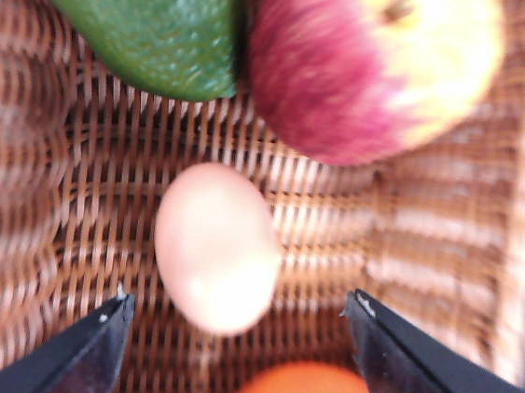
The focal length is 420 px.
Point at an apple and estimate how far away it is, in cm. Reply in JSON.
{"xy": [366, 67], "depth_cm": 10.5}
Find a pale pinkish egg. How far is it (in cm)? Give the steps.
Position in the image: (218, 256)
Endpoints: (194, 165), (239, 333)
Size in the image = √((239 − 194)² + (333 − 165)²) = 174 px
True size ≈ 6.0 cm
Depth = focal length × true size ÷ size in the image = 420 × 6.0 ÷ 174 = 14.5 cm
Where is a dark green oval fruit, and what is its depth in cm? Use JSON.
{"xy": [167, 34], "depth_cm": 11.9}
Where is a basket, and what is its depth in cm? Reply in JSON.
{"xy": [59, 158], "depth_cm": 15.5}
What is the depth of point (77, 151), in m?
0.162
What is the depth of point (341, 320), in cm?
18.8
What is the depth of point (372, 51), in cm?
10.5
